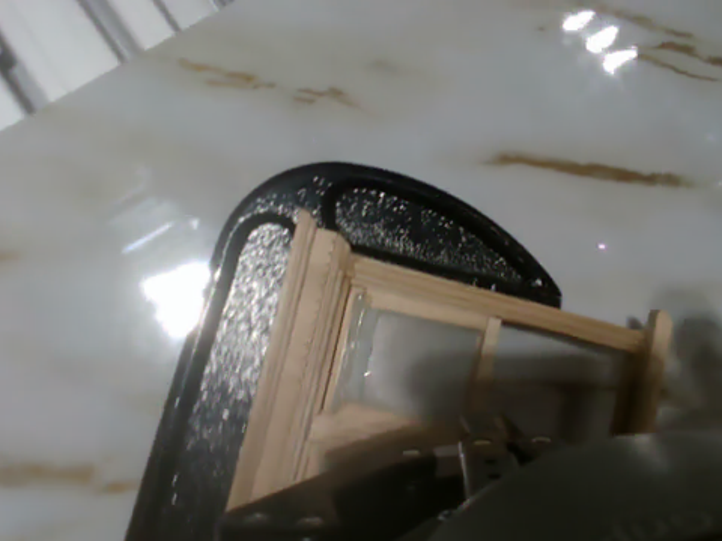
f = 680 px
If I'm looking through this camera, how far away is the clamp at <223, 355>?
1. 10.5 in 2. 18.5 in
Answer: 1
How far from the camera would you say pixel <361, 271> is?
1. 10.3 in 2. 15.1 in
Answer: 1
How far from pixel <321, 139> is the clamp at <223, 355>?
1. 3.9 in 2. 7.7 in 3. 2.0 in
Answer: 1
Where along the depth axis is pixel <321, 139>, counting from the camera?
1. 11.4 in 2. 5.3 in
Answer: 1
